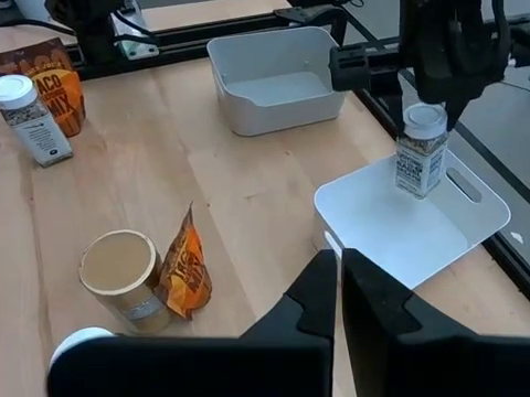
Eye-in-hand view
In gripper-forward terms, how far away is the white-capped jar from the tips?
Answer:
27.8 centimeters
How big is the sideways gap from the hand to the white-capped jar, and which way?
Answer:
11.6 centimeters to the right
